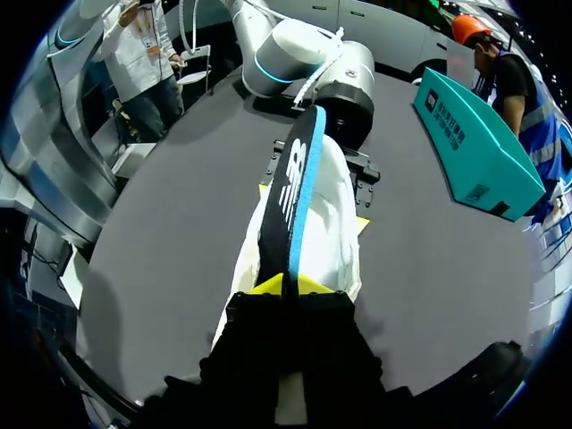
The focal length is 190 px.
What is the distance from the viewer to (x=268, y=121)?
34.7 centimetres

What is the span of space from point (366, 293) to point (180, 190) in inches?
11.65

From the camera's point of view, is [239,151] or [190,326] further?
[239,151]

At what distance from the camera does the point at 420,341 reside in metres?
0.142

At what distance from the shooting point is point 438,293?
172 mm

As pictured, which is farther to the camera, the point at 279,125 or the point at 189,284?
the point at 279,125

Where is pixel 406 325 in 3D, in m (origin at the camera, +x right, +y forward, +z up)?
(0.139, 0.158, -0.140)

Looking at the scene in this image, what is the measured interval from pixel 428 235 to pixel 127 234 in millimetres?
461

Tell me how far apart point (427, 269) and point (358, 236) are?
112mm

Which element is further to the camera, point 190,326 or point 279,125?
point 279,125

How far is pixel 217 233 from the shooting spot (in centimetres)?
22.5

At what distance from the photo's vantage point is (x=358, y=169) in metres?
0.210

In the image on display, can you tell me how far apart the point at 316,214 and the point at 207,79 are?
2155mm

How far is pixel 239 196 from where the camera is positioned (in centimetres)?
25.5

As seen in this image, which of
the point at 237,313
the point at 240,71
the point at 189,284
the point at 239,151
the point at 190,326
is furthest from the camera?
the point at 240,71

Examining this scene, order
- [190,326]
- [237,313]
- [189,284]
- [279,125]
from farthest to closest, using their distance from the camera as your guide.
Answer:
1. [279,125]
2. [189,284]
3. [190,326]
4. [237,313]

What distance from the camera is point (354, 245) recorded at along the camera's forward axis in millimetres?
140

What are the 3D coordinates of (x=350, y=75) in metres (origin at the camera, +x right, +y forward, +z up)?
(0.090, 0.214, 0.189)

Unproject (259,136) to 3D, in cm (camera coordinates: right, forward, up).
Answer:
(-5.1, 32.3, 12.7)

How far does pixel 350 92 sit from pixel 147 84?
3.762 ft

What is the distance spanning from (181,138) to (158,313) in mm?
326

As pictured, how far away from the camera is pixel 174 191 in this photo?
262 millimetres

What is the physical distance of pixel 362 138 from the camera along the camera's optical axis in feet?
0.622
